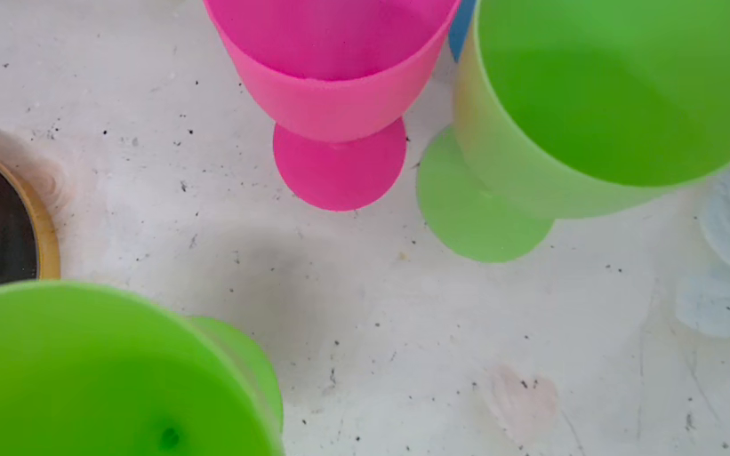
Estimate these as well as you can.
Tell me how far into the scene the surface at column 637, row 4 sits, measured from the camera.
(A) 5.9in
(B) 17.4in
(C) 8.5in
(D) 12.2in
C
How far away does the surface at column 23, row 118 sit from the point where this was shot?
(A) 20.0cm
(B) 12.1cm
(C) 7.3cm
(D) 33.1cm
D
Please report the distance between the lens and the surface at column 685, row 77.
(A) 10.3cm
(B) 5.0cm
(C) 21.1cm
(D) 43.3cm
C
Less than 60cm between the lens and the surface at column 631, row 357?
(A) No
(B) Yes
B
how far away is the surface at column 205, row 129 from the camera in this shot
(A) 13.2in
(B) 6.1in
A
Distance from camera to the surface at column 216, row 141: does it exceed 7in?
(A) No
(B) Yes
B
